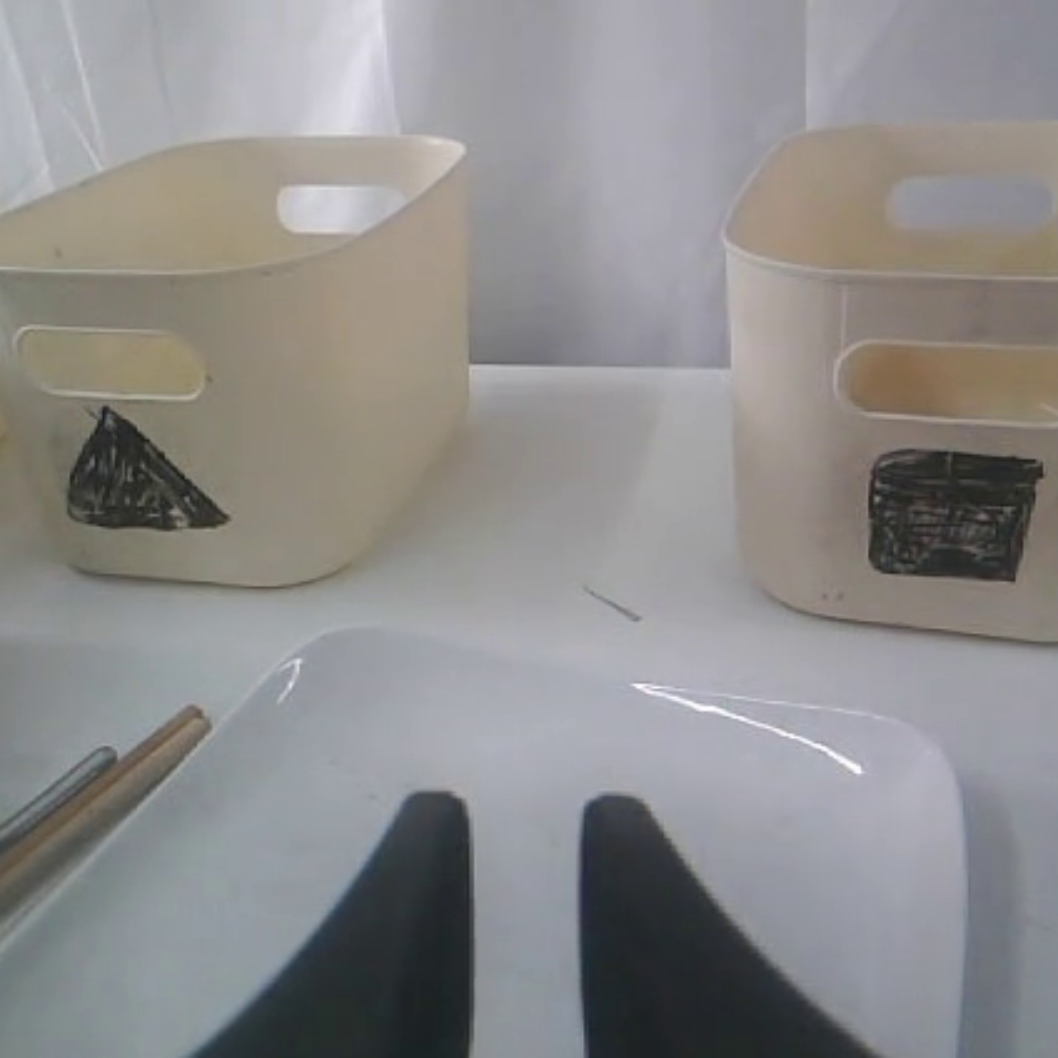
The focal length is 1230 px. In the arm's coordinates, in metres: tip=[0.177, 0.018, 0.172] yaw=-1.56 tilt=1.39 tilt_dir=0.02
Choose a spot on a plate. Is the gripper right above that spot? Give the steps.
Plate: pixel (465, 724)
Going straight down, the gripper lands: below the picture
Offset right in the picture ≈ -0.030 m
Offset up in the picture ≈ 0.271 m
Picture right, in the arm's axes = (cos(yaw), sin(yaw)) = (cos(-1.56), sin(-1.56)) = (0.011, -1.000)
Picture up, in the arm's axes = (-sin(yaw), cos(yaw)) = (1.000, 0.011)
Move = offset right × picture right + offset up × picture up = -0.030 × (0.011, -1.000) + 0.271 × (1.000, 0.011) = (0.271, 0.033) m
Target = tip + move = (0.177, 0.018) + (0.271, 0.033) = (0.448, 0.051) m
Length of the move = √(0.271² + 0.033²) = 0.273 m
Lined up (within 0.02 m)? 0.273 ≥ 0.02, so no
